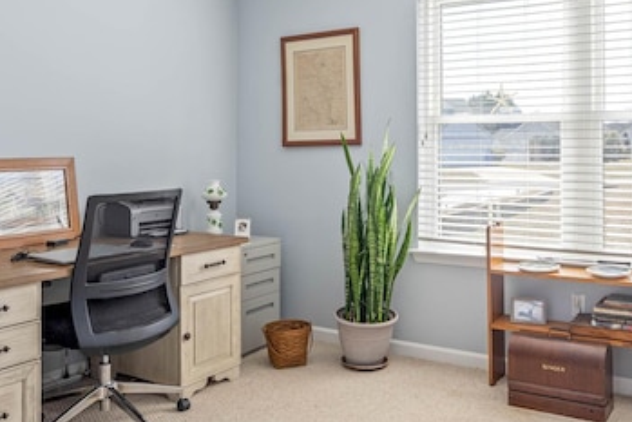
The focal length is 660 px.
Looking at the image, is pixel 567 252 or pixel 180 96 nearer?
pixel 567 252

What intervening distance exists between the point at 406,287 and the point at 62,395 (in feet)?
6.39

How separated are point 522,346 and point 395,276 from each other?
943mm

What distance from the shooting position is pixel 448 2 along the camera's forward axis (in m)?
3.74

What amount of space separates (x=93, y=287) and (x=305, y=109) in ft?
6.58

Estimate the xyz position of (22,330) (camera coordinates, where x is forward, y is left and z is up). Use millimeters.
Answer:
(2738, 1142, -461)

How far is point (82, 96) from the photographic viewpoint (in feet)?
12.2

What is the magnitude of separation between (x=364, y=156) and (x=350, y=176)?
0.16 m

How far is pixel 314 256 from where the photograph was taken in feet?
14.3

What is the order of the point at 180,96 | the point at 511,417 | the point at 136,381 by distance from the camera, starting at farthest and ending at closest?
the point at 180,96 → the point at 136,381 → the point at 511,417

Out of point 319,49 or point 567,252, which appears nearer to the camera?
point 567,252

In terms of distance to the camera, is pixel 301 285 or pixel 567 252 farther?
pixel 301 285

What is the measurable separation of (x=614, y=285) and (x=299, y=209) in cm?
209

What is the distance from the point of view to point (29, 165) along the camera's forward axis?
347cm

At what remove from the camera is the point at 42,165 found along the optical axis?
3.53 metres

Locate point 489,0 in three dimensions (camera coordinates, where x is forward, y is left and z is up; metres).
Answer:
(3.58, -0.99, 1.19)

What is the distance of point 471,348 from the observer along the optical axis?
3781 mm

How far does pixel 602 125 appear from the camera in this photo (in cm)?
328

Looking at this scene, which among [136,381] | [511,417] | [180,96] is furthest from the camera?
[180,96]

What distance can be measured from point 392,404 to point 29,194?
2.10 m

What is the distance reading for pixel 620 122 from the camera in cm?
322

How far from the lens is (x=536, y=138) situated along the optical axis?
3492 mm

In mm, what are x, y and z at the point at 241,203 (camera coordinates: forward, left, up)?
(4708, 514, 58)
